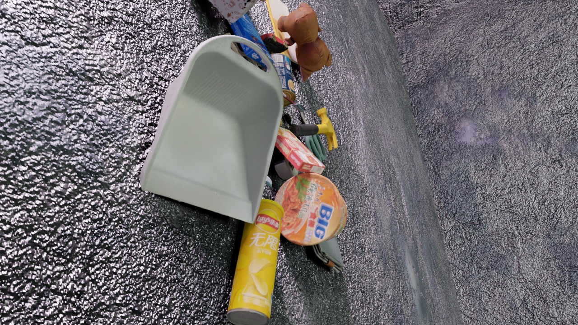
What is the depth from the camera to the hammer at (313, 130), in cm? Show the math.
Edge pixels: (318, 109), (337, 148)
True size across the view: about 11.6 cm
Size in the image = sqrt((337 - 318)^2 + (148 - 109)^2) = 43 px
Focal length: about 410 px
Distance = focal length * true size / size in the image = 410 * 11.6 / 43 = 110.6 cm
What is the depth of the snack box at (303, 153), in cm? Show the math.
Edge pixels: (278, 130), (321, 173)
True size across the view: about 13.6 cm
Size in the image = sqrt((321 - 278)^2 + (173 - 130)^2) = 61 px
Distance = focal length * true size / size in the image = 410 * 13.6 / 61 = 91.4 cm
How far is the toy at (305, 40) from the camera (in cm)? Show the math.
Edge pixels: (292, 11), (319, 70)
True size across the view: about 18.9 cm
Size in the image = sqrt((319 - 292)^2 + (70 - 11)^2) = 65 px
Distance = focal length * true size / size in the image = 410 * 18.9 / 65 = 119.2 cm
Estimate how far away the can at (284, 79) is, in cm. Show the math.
Edge pixels: (278, 53), (292, 103)
True size across the view: about 12.7 cm
Size in the image = sqrt((292 - 278)^2 + (103 - 53)^2) = 52 px
Distance = focal length * true size / size in the image = 410 * 12.7 / 52 = 100.1 cm
